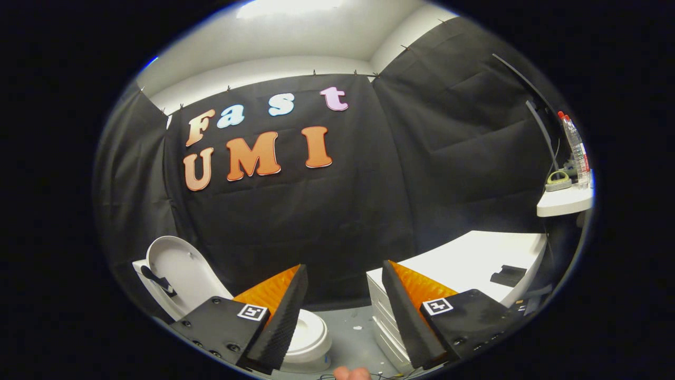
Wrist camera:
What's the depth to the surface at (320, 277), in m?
1.141 m

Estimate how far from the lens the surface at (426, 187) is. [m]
1.162 m

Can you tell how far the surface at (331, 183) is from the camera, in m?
1.174 m

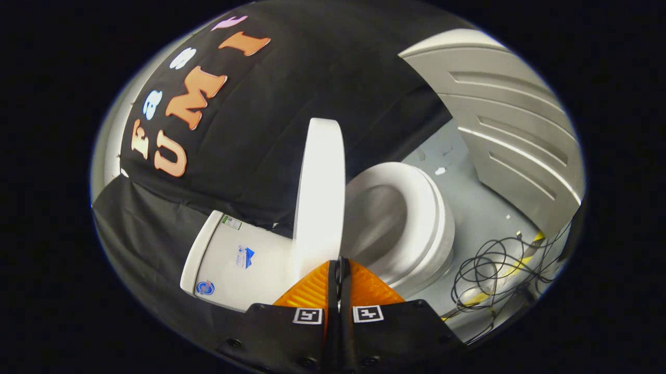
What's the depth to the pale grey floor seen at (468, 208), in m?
0.641 m

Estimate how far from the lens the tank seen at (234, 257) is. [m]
0.424 m

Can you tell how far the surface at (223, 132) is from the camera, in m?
0.815 m

